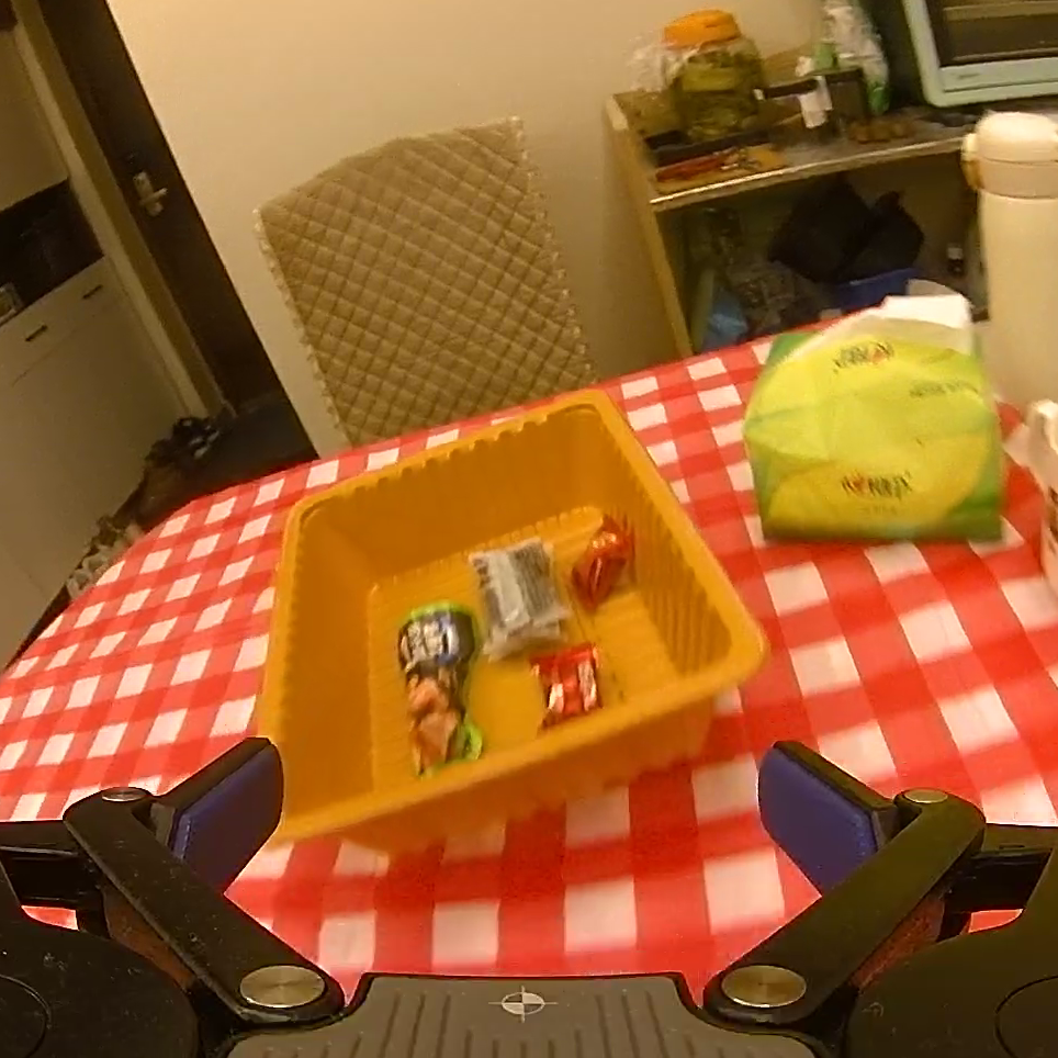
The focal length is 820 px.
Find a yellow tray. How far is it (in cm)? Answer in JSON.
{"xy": [373, 549], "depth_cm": 52.3}
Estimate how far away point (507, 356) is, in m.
1.242
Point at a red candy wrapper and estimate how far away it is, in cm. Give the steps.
Location: (606, 559)
Opposite edges: (580, 601), (626, 526)
Size in pixels = √((626 - 580)² + (601 - 526)²) = 88 px
Actual size ≈ 4.8 cm
Distance from the camera = focal length · actual size / size in pixels = 820 · 4.8 / 88 = 44.7 cm
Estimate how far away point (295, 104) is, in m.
1.214
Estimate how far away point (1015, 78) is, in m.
0.824
